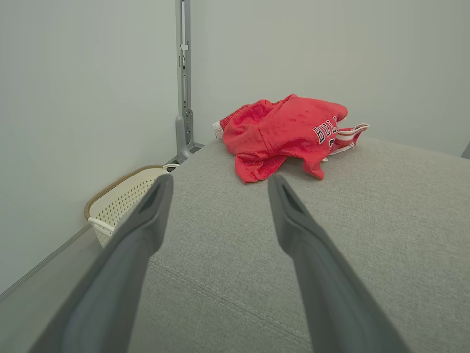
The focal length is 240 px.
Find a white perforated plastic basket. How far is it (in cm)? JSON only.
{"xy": [108, 205], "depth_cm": 67.6}
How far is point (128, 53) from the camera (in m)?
0.651
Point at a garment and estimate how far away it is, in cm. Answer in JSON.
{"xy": [271, 131], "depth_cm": 37.0}
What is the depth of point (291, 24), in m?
0.750
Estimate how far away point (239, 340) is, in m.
0.213
